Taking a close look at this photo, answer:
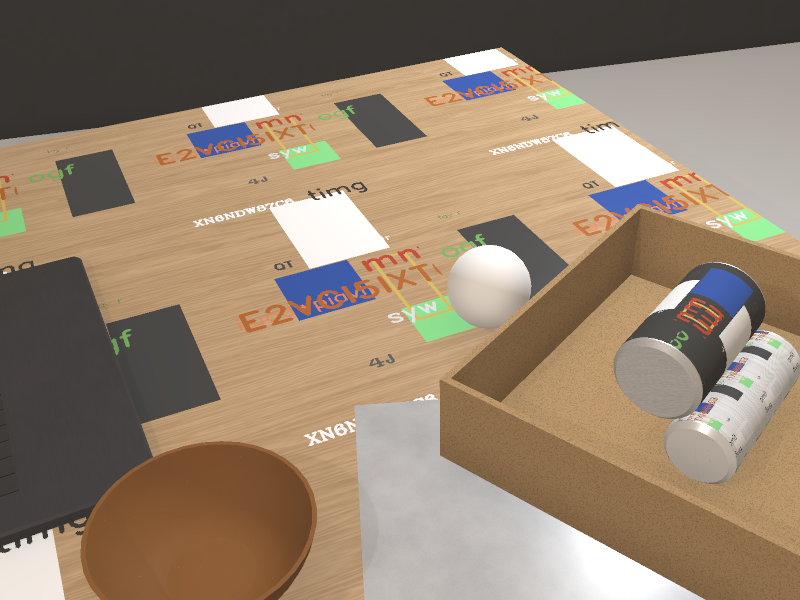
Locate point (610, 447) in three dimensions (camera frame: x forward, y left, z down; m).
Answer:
(0.679, -0.157, 0.110)

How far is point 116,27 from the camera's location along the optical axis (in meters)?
2.67

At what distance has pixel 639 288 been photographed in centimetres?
84.2

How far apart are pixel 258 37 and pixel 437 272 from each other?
211.0cm

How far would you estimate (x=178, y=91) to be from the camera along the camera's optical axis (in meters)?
2.82

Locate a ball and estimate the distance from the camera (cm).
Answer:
(488, 286), 75.8 cm

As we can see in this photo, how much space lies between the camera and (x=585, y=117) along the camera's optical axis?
114.9 cm

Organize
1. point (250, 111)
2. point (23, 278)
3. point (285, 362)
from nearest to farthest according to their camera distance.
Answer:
point (285, 362) → point (23, 278) → point (250, 111)

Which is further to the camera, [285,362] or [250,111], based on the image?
[250,111]

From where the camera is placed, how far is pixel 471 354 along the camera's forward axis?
65.9cm

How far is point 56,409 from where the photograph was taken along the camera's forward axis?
0.72 meters

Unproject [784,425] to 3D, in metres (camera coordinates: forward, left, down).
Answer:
(0.693, -0.292, 0.095)

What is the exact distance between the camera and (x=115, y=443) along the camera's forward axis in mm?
686

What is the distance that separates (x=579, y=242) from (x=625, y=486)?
38.7 cm

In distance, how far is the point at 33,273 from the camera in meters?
0.88

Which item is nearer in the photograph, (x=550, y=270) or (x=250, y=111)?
(x=550, y=270)

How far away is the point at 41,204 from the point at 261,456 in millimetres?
536

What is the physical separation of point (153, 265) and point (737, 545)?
602 mm
